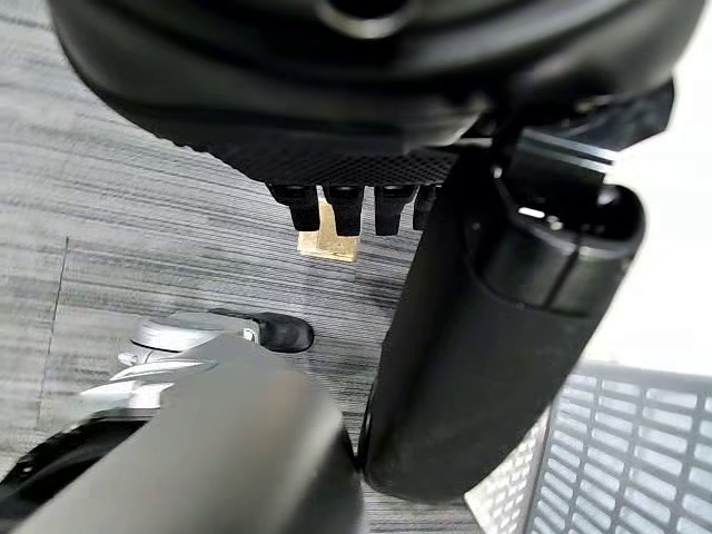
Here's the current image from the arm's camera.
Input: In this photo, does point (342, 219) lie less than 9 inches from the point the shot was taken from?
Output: yes
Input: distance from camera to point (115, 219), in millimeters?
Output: about 589 millimeters
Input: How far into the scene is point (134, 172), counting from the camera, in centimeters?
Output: about 59.8 centimeters
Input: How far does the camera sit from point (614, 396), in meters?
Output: about 0.290 meters
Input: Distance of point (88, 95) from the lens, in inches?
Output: about 23.0 inches
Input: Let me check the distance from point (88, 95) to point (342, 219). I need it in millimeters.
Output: about 704 millimeters
